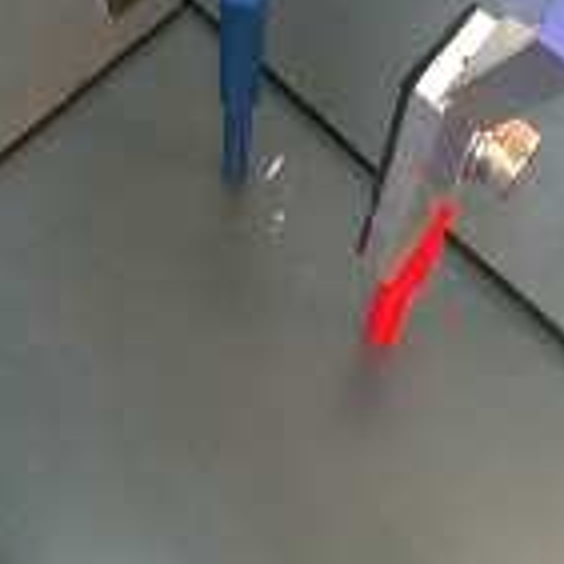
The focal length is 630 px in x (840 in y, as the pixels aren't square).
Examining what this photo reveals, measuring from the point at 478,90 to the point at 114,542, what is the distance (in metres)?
0.231

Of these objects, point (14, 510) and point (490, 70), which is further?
point (14, 510)

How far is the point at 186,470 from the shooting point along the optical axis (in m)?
0.295

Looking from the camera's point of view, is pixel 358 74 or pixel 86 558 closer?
pixel 86 558

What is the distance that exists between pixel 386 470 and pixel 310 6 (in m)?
0.214

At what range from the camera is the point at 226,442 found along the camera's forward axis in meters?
0.303

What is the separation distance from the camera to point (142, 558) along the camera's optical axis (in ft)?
0.909

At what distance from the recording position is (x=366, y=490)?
0.990 ft

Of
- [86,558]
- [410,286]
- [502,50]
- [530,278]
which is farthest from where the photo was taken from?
[530,278]

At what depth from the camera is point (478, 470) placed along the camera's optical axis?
1.022 feet

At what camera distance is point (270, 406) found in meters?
0.314

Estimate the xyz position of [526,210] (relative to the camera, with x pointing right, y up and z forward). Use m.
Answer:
(0.127, 0.029, 0.344)

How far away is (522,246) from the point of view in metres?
0.346

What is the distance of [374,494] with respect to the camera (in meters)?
0.301

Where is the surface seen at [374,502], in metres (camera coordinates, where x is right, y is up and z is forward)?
(0.041, -0.075, 0.300)

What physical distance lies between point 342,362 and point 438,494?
64 millimetres

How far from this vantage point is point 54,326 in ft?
1.042

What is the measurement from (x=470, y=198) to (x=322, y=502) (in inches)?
5.99

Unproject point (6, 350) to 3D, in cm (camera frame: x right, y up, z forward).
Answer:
(-14.1, -2.6, 30.9)

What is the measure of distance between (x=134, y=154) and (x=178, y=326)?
9.4 centimetres

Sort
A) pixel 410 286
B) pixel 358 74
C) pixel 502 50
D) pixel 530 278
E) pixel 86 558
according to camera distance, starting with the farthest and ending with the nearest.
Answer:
1. pixel 358 74
2. pixel 530 278
3. pixel 410 286
4. pixel 86 558
5. pixel 502 50

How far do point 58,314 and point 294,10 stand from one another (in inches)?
8.05

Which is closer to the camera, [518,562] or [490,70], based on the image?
[490,70]
